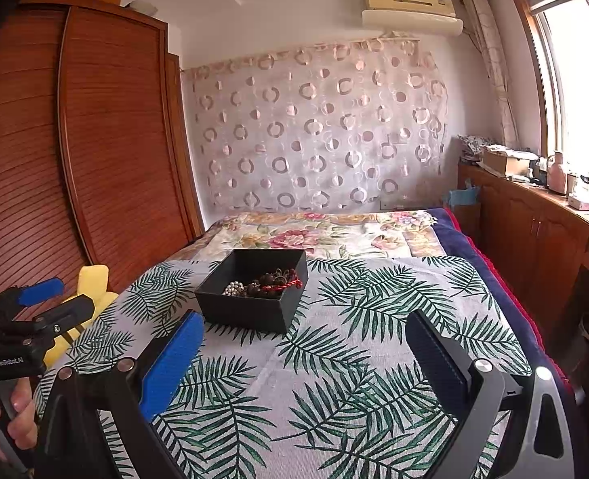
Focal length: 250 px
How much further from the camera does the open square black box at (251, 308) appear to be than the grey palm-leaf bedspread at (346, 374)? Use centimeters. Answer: 6.4
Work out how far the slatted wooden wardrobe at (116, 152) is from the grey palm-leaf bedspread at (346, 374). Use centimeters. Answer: 119.4
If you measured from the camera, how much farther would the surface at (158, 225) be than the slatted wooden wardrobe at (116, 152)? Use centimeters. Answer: 32.3
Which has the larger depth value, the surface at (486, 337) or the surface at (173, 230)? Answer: surface at (173, 230)
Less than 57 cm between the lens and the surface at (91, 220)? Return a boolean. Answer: false
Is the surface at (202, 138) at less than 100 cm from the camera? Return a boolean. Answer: false
